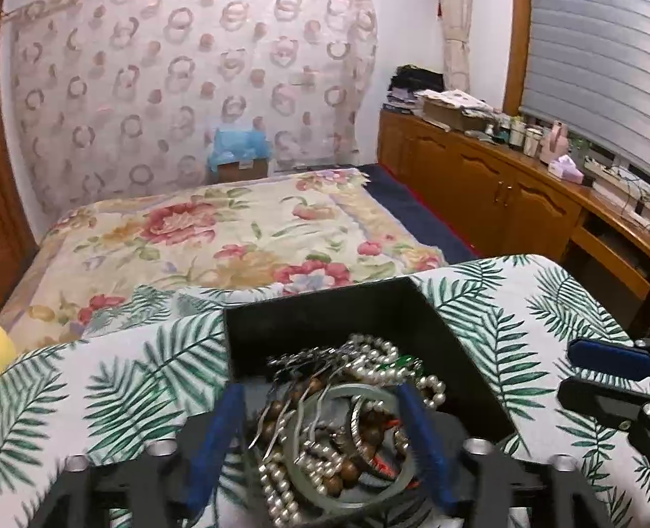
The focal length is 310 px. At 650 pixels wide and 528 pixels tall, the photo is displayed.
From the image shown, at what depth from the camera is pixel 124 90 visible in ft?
4.392

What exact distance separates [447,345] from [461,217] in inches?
61.42

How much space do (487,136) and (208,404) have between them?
5.738 ft

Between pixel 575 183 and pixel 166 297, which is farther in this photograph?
pixel 575 183

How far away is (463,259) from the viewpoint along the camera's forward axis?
87.0cm

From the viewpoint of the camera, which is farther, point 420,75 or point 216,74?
point 420,75

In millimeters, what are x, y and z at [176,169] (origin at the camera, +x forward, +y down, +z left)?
(1743, -615, 914)

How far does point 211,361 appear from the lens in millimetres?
211

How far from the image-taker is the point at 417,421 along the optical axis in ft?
0.284

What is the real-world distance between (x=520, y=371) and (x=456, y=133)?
1.576 meters

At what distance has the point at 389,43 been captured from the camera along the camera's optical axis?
1741 millimetres

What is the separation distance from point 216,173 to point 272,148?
0.432 m

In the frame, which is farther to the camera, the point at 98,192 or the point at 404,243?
the point at 98,192

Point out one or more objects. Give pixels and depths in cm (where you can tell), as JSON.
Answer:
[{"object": "pale green bangle", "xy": [347, 490]}, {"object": "floral bedspread", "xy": [230, 235], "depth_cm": 91.6}, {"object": "wooden cabinet", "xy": [500, 200], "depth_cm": 129.3}, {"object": "black open box", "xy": [337, 317], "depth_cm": 20.6}]

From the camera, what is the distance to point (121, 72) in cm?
127.0

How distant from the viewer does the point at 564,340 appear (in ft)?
0.796

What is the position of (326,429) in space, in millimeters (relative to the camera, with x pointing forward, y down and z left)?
(170, 99, -1)

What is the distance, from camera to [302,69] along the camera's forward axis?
169.1 centimetres
